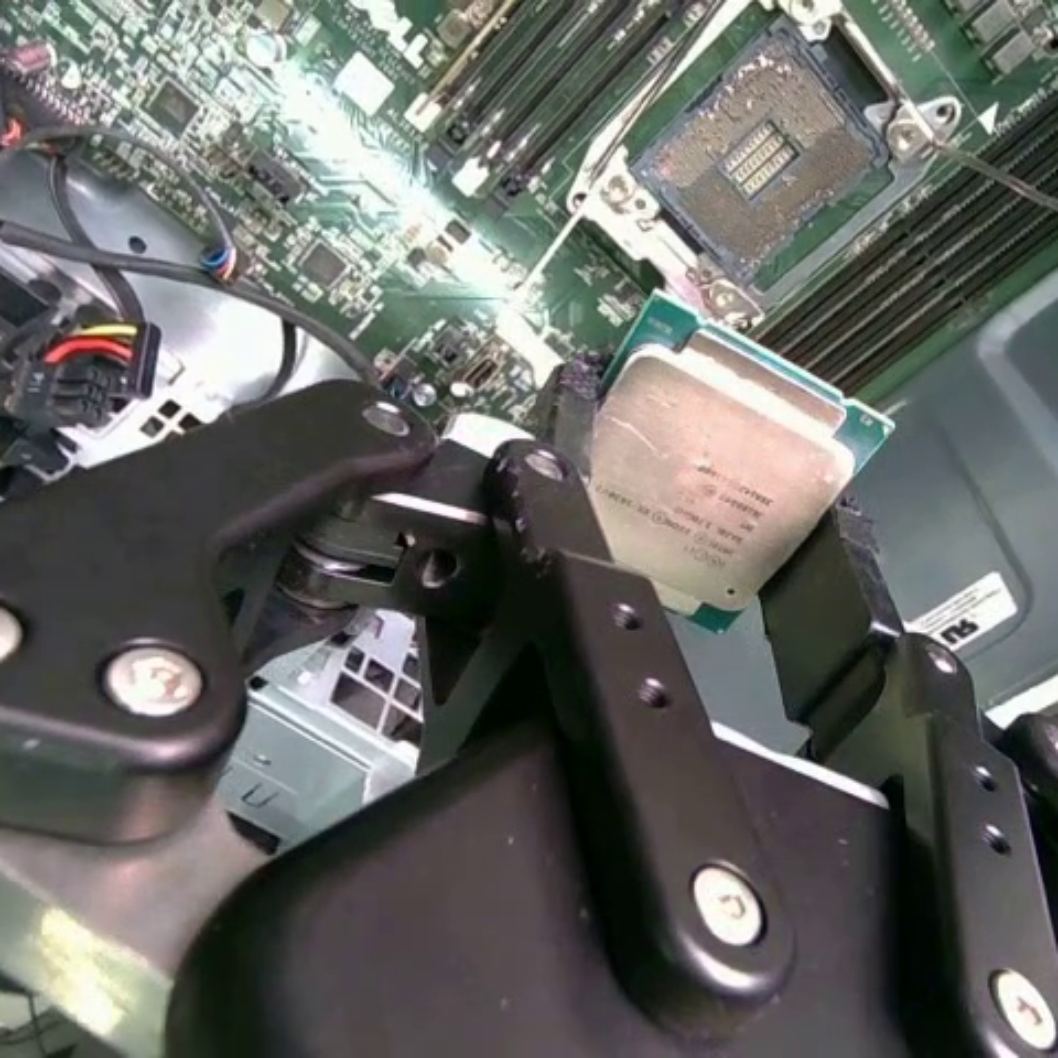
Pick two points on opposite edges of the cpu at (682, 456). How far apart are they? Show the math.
Actual size: about 4.3 cm
Edge pixels: (596, 406), (810, 530)
Apparent size = sqrt((810 - 596)^2 + (530 - 406)^2) = 247 px
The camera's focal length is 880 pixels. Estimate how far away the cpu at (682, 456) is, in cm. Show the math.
Distance = focal length * actual size / apparent size = 880 * 4.3 / 247 = 15.3 cm
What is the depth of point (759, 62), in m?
0.24
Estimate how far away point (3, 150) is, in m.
0.25
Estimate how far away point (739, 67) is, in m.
0.24
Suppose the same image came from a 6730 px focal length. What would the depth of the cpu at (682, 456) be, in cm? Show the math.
Distance = focal length * actual size / apparent size = 6730 * 4.3 / 247 = 117.2 cm
